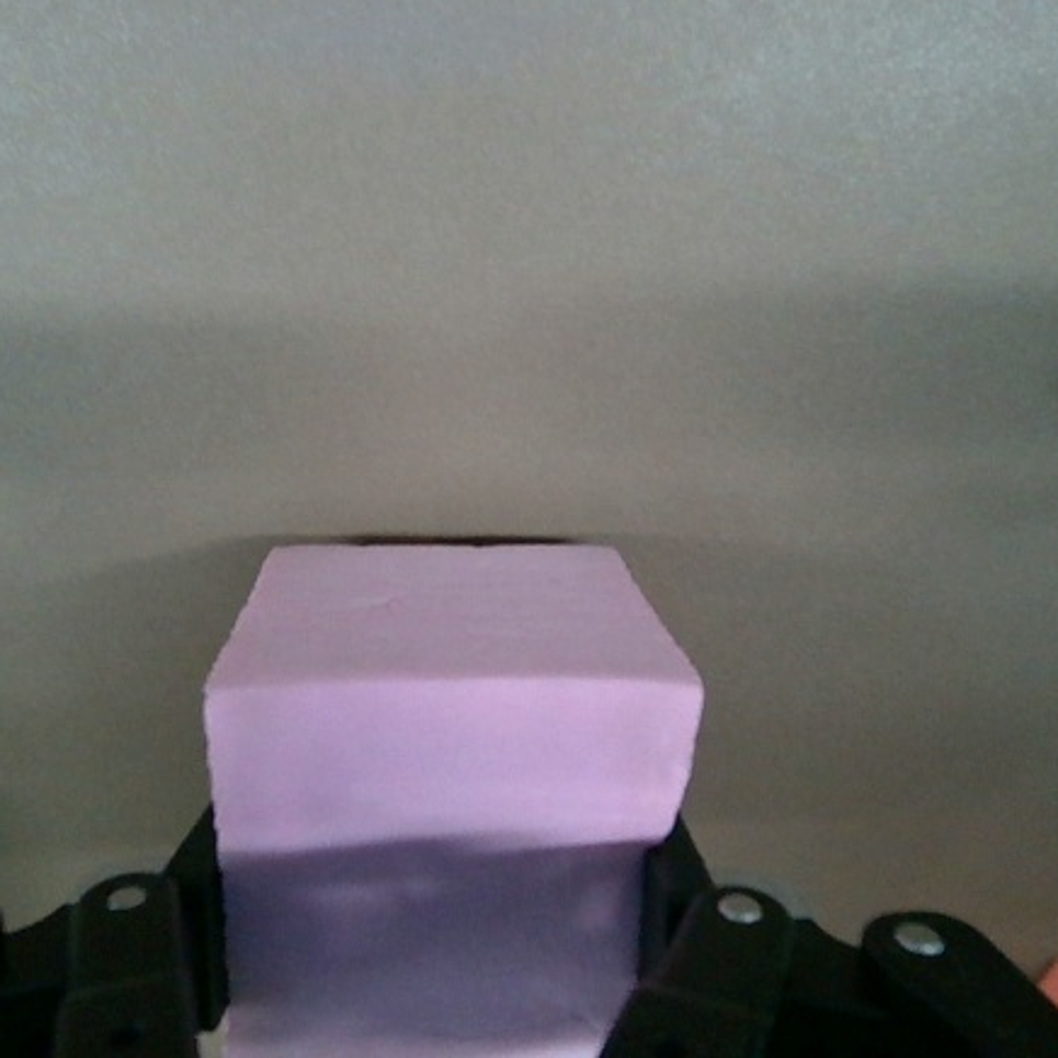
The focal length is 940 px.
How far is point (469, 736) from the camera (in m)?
0.117
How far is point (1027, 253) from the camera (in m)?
0.177
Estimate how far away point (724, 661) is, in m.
0.196
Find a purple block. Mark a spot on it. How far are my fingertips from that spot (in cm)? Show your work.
Where the fingertips would meet: pixel (450, 841), depth ≈ 16.4 cm
Purple block: pixel (450, 731), depth ≈ 11.7 cm
Forward = object depth - fingertip depth = 11.7 - 16.4 = -4.7 cm
Right of the fingertips ≈ 0.3 cm
Down from the fingertips ≈ -3.2 cm
Distance = √(forward² + right² + down²) = √((-4.7)² + 0.3² + (-3.2)²) = 5.7 cm
